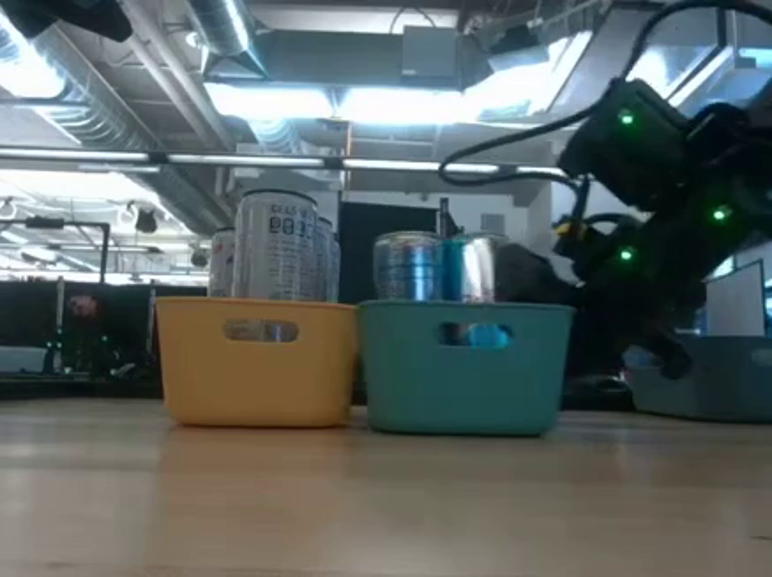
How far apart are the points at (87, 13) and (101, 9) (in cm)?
0.8
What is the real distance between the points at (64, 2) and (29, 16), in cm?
11.2
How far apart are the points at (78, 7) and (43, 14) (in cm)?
11.4
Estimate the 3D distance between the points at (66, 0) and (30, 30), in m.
0.11
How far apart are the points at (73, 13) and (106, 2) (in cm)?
2.3
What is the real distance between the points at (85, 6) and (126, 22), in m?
0.02
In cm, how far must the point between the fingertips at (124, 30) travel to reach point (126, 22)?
0.6
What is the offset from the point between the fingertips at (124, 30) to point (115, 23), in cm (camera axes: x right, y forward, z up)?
-0.2, -0.7, 0.1
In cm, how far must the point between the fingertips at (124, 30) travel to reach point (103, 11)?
1.4
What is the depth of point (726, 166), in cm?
40.0
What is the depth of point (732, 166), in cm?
39.4
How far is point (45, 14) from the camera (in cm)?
40.8
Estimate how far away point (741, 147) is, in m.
0.38
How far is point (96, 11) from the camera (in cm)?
33.0
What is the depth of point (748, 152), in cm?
37.3
